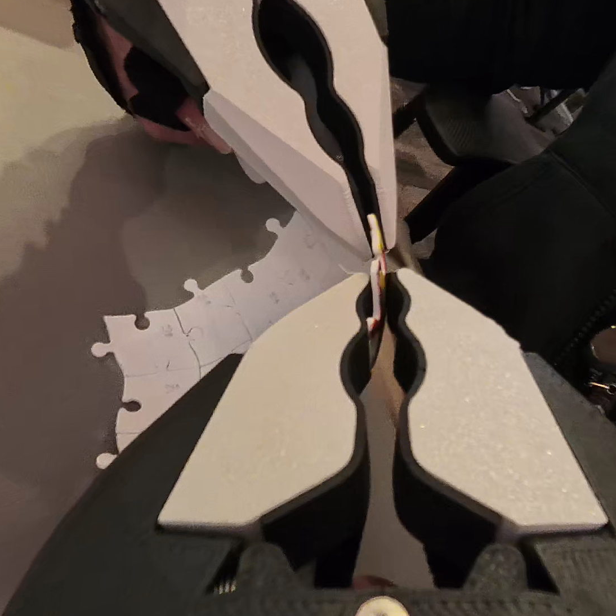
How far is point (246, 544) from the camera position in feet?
0.208

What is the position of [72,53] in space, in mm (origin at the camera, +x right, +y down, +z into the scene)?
(-115, -129, 257)

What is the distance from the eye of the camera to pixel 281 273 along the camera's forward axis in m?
0.255

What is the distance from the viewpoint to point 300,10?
13.8cm

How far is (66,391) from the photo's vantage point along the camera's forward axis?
0.182 m

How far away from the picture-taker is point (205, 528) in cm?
6.6

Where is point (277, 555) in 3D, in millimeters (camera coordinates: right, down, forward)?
(-3, 32, 60)

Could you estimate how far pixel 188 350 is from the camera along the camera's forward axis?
214mm

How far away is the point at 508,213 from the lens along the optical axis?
28.3 centimetres

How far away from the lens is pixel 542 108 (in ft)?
7.324

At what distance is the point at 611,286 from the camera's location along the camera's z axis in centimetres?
21.7

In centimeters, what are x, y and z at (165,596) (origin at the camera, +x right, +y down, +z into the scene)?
(-1.6, 3.5, 5.9)
